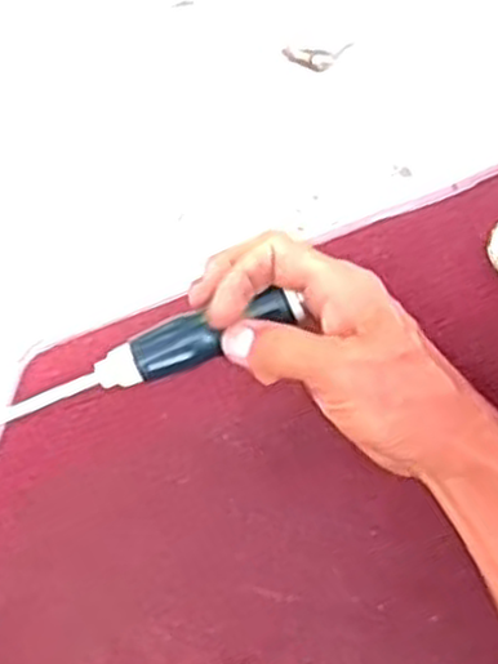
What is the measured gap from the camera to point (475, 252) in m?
0.53

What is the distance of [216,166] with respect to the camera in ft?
3.04

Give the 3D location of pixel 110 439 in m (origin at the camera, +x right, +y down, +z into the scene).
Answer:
(-0.076, 0.060, 0.537)

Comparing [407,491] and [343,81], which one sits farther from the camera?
[343,81]

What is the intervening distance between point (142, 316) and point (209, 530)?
0.14 metres

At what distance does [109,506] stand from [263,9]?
0.64 m

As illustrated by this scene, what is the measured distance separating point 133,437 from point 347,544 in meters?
0.13

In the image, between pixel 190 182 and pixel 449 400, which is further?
pixel 190 182

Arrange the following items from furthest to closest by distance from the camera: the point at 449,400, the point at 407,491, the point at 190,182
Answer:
the point at 190,182 → the point at 407,491 → the point at 449,400

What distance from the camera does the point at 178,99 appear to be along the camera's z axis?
0.96 m

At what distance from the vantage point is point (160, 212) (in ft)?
3.02

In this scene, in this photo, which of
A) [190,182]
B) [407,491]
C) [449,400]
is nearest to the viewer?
[449,400]

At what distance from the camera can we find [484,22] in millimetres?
969

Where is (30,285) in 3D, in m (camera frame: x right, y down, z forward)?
(-0.198, -0.042, 0.893)

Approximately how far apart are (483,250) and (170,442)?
0.678ft

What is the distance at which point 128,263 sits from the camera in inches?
35.77

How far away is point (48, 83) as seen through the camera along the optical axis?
0.99 m

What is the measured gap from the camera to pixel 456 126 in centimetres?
92.2

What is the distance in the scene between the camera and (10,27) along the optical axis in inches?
39.84

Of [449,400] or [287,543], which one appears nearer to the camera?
[449,400]

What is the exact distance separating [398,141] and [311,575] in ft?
1.79

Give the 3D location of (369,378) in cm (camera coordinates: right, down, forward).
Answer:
(5.4, 2.1, 41.6)

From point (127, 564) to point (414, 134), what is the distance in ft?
1.85
